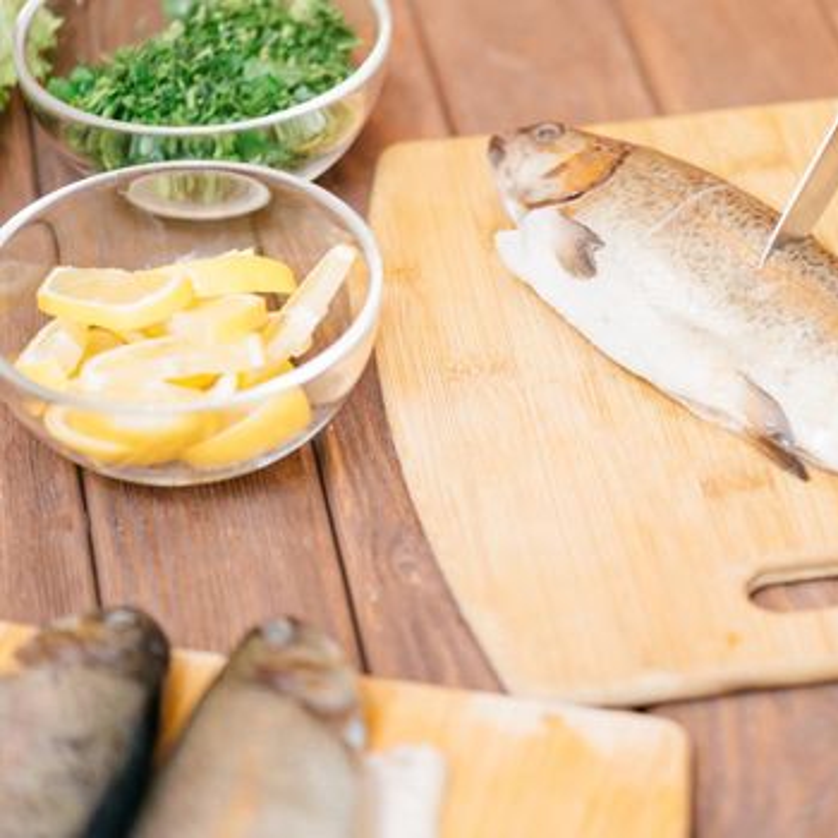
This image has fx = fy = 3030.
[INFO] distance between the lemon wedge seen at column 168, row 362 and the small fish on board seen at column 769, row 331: 19.3 centimeters
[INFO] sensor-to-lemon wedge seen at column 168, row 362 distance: 94.0 centimeters
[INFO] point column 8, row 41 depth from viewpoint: 106.8 centimeters
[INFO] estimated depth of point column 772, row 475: 95.9 centimeters
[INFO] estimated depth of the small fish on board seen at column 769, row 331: 97.9 centimeters
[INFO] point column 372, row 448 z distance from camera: 96.8 centimeters
